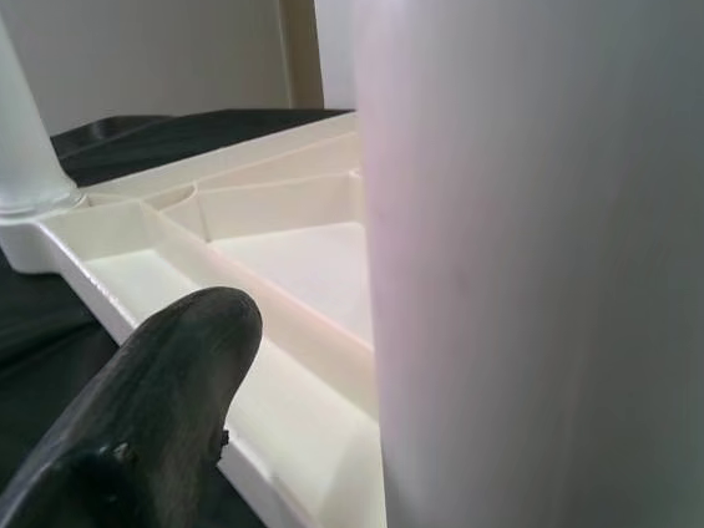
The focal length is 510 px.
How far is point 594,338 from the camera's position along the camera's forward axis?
53 millimetres

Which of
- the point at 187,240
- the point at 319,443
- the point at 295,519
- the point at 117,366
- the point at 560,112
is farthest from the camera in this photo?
the point at 187,240

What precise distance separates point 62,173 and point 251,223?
0.108m

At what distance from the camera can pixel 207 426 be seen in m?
0.072

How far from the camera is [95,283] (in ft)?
0.720

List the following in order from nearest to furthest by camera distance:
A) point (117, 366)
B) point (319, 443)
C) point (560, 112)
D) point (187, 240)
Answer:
1. point (560, 112)
2. point (117, 366)
3. point (319, 443)
4. point (187, 240)

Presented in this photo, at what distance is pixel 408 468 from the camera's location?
0.080 meters

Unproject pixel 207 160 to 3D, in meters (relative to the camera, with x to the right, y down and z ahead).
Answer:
(-0.087, -0.063, 0.301)

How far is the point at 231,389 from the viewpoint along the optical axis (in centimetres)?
8.3

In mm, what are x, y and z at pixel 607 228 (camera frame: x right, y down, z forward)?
(23, -3, 45)

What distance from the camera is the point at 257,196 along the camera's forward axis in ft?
0.954

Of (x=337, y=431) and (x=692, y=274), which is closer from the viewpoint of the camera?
(x=692, y=274)

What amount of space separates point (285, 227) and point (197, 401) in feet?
0.743

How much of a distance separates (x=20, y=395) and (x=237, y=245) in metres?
0.120

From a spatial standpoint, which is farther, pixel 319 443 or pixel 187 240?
pixel 187 240

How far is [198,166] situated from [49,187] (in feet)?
0.262

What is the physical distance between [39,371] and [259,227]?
0.421 ft

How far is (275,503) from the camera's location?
0.106 metres

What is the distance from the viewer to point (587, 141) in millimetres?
41

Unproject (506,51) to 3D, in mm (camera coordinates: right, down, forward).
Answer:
(13, -17, 40)

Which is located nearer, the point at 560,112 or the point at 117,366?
the point at 560,112

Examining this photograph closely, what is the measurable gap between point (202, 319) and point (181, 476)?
0.93 inches

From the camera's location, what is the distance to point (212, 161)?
0.302m
